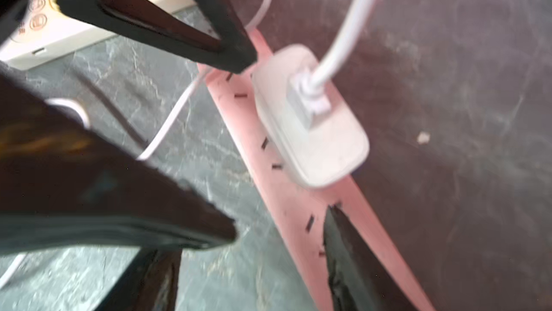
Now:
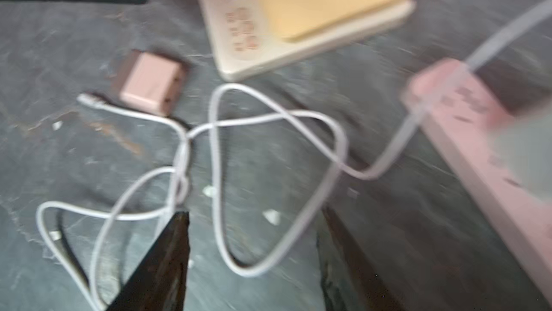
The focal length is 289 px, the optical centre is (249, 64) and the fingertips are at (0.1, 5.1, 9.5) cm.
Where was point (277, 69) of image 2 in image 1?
[78, 51]
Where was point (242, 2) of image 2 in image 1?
out of view
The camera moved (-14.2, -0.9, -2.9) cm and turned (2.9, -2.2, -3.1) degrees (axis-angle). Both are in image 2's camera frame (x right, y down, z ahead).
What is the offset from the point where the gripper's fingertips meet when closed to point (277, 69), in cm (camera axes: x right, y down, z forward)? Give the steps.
Same point in image 1: (78, 51)
Lens distortion: small
Without the rotation = (78, 51) rotated by (-2.9, 2.2, 3.1) degrees = (93, 57)
Parallax in x = 93 - 277 = -184 px
Pixels from centre = 93 - 249 = -156 px
Depth = (focal length * move right - pixels from centre * move ahead) / parallax = (289 * (-14.2) - (-156) * (-2.9)) / (-184) = (-4103.8 - 452.4) / (-184) = -4556.2 / (-184) = 24.8 cm
Right of the camera = (x - centre x) * depth / focal length = (277 - 249) * 24.8 / 289 = 2.4 cm
Down from the camera = (y - centre y) * depth / focal length = (69 - 64) * 24.8 / 289 = 0.4 cm
From the fingertips = (right, down, depth) - fingertips = (2.4, 0.4, 24.8) - (0.1, 5.1, 9.5) = (2.3, -4.7, 15.3) cm
Between the fingers? no
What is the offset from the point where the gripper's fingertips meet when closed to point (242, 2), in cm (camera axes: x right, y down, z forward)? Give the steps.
Same point in image 1: out of view, so can't triangulate
Depth ~ 25.6 cm
Right of the camera ~ -0.6 cm
Down from the camera ~ -5.1 cm
From the fingertips = (right, down, depth) - fingertips = (-0.6, -5.1, 25.6) - (0.1, 5.1, 9.5) = (-0.7, -10.2, 16.1) cm
Between the fingers? no
